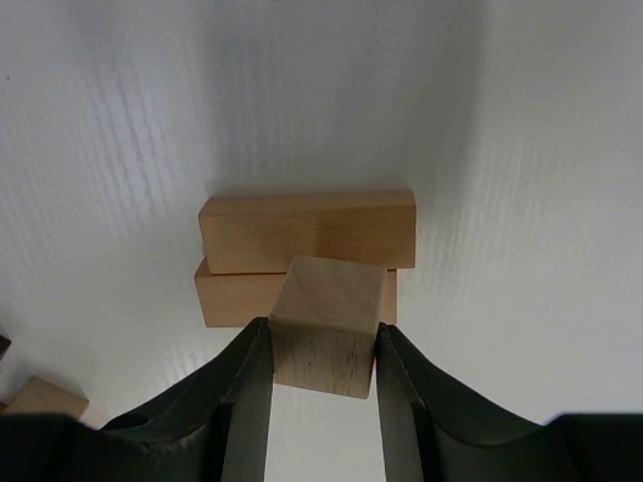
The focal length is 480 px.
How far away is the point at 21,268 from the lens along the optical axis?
19.8 cm

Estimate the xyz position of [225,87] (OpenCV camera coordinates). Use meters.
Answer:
(-0.031, -0.050, 0.158)

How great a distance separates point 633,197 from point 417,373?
121 millimetres

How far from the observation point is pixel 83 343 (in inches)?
8.49

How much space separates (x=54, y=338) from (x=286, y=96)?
15.4cm

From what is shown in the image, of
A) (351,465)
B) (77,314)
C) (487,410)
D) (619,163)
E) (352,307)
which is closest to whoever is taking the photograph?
(487,410)

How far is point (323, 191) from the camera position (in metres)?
0.173

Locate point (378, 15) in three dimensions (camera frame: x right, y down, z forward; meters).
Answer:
(0.017, -0.067, 0.145)

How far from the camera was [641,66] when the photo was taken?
14.7 centimetres

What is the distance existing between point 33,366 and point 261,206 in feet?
0.482

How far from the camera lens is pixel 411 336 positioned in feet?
0.661

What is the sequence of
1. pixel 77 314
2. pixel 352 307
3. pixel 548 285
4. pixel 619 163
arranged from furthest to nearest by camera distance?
pixel 77 314, pixel 548 285, pixel 619 163, pixel 352 307

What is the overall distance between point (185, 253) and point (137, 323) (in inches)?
1.76

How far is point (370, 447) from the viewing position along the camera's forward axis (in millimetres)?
237

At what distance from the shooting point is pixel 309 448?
0.239 metres

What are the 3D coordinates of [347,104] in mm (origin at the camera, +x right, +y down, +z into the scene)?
(9, -44, 158)

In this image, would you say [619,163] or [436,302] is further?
[436,302]

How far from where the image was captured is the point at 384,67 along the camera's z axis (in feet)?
0.500

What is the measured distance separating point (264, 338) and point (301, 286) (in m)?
0.024

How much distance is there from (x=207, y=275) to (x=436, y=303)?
0.091 metres

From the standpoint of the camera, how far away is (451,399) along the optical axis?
0.084 m

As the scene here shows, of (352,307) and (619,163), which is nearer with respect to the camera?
(352,307)

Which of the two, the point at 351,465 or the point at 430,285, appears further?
the point at 351,465
